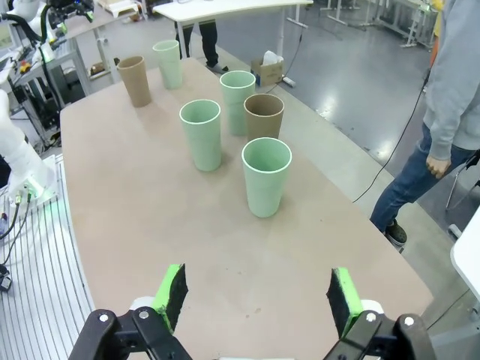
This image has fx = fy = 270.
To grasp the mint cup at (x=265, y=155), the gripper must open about 75 millimeters.
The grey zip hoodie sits 638 millimeters from the camera.
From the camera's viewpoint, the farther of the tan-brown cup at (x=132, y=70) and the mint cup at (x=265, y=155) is the tan-brown cup.
